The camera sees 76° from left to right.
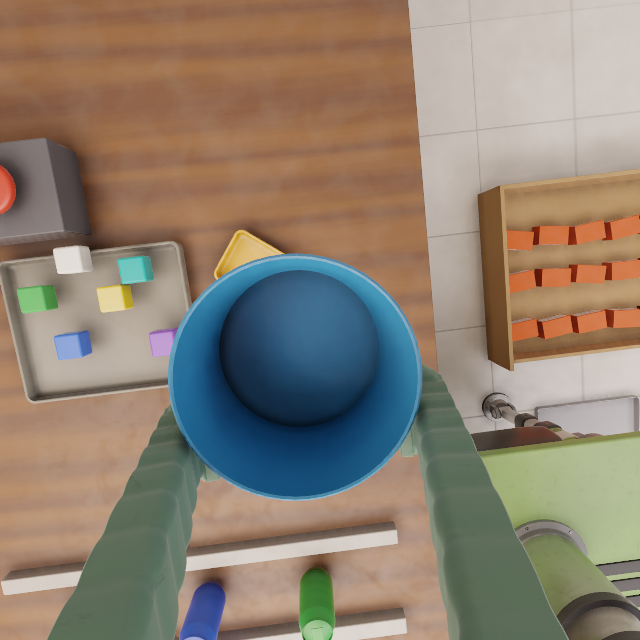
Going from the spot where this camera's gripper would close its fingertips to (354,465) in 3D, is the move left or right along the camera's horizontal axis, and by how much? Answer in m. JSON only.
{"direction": "right", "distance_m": 0.022}

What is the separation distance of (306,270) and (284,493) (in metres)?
0.109

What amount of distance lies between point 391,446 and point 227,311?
0.351 ft

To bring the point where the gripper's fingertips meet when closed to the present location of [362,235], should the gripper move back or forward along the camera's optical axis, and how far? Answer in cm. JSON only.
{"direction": "forward", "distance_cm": 29.5}

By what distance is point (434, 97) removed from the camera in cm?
121.9

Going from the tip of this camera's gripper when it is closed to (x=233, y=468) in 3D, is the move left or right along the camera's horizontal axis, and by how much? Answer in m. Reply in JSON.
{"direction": "left", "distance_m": 0.029}

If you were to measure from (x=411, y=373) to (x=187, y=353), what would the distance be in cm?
9.4

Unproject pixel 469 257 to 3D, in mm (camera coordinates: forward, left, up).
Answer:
(1287, -469, 196)

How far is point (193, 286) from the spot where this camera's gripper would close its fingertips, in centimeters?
34.8

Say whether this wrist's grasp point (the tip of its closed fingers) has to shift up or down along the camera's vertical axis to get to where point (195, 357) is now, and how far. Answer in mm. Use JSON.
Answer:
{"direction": "up", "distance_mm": 33}

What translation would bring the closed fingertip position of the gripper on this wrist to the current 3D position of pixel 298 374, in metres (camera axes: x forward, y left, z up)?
(-0.005, 0.005, 0.020)

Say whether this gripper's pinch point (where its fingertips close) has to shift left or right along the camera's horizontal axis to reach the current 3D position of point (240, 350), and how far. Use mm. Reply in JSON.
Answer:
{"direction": "left", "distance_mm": 36}

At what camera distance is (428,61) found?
1.205 meters

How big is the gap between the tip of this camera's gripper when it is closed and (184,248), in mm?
362

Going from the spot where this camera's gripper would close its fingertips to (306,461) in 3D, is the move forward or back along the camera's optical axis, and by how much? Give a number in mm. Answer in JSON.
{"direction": "back", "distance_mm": 35}

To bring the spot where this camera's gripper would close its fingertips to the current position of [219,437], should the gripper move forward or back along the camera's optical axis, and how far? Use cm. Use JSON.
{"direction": "back", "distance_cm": 4.5}

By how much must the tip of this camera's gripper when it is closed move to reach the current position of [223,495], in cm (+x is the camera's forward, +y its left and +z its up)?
(33.7, 12.6, -19.2)

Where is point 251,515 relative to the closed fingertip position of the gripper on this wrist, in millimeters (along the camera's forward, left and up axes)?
(342, 88, -222)

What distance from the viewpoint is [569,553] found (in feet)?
2.535

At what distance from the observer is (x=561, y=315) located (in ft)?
4.221
